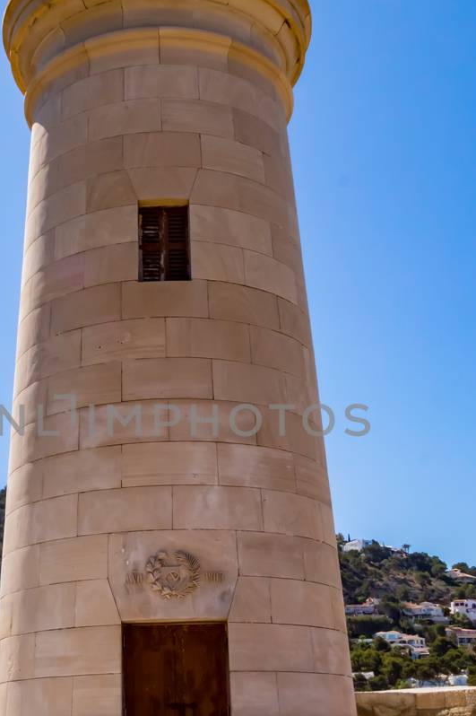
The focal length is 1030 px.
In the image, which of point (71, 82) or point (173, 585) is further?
point (71, 82)

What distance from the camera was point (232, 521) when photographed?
321 inches

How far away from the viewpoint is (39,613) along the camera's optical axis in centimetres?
813

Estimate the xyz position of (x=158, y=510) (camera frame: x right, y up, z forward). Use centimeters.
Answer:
(-63, -120, 806)

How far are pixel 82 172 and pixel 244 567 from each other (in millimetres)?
3882

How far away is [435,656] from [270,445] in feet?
139

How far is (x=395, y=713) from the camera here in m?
11.2

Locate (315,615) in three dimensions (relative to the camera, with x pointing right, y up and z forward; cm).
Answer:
(63, -211, 840)

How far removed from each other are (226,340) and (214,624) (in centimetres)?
237

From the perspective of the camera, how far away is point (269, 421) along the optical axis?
873 centimetres

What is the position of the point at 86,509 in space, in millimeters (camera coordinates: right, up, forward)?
(-1223, -1219, 8196)

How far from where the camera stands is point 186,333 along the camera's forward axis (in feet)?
28.5

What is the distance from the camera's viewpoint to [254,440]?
28.1 ft

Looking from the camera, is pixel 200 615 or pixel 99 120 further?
pixel 99 120

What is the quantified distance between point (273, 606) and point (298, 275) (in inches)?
129

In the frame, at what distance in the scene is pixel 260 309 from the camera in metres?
9.11

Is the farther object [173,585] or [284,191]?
[284,191]

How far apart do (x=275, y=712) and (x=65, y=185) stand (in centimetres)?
499

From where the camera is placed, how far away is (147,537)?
7.97 metres

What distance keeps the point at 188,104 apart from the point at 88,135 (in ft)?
3.15

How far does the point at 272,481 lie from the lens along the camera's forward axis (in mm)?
8502
